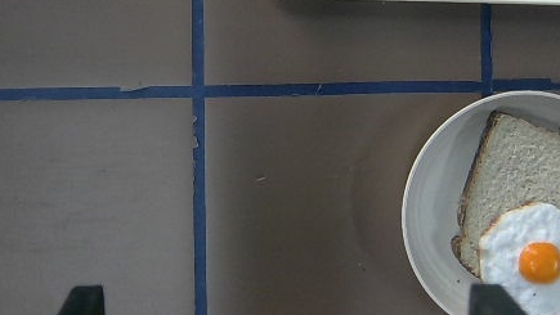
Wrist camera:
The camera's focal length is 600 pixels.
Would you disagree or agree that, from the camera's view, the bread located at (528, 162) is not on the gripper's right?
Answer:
Disagree
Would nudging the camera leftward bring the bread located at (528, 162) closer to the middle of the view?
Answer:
No
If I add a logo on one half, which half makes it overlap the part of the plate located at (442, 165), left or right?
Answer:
Right
